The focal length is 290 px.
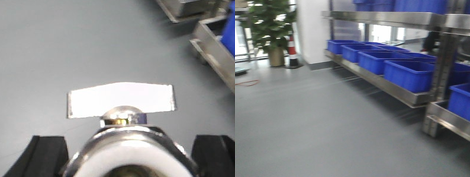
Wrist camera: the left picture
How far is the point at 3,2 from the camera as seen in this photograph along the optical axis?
1705mm

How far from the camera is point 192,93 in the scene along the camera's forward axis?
136.0 cm

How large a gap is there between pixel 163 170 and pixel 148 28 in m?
1.537

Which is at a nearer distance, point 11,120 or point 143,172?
point 143,172

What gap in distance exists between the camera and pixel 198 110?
1.308 m

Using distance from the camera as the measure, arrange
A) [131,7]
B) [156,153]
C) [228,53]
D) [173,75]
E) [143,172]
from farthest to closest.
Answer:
[131,7], [173,75], [228,53], [143,172], [156,153]

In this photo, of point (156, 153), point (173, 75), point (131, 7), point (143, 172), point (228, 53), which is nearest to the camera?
point (156, 153)

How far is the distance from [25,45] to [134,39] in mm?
560

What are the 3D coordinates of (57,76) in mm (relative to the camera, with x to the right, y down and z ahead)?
(-281, -58, 1392)

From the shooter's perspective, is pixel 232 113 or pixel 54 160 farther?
pixel 232 113

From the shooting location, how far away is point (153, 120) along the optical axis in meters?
1.228

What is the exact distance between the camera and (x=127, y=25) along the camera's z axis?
160.5cm

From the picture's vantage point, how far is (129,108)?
0.195 metres

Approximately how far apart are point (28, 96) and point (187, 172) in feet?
4.262

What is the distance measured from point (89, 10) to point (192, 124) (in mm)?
875

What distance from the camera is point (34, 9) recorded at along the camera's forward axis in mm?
1669

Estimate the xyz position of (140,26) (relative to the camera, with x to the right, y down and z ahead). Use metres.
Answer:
(0.127, -0.342, 1.601)

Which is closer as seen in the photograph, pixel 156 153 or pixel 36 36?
pixel 156 153

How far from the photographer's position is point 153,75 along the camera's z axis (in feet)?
4.611

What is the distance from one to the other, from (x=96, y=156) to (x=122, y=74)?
4.277 feet

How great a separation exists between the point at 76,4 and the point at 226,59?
3.022ft

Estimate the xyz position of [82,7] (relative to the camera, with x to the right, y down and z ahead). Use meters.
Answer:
(-0.201, -0.463, 1.680)

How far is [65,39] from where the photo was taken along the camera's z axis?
1530 millimetres
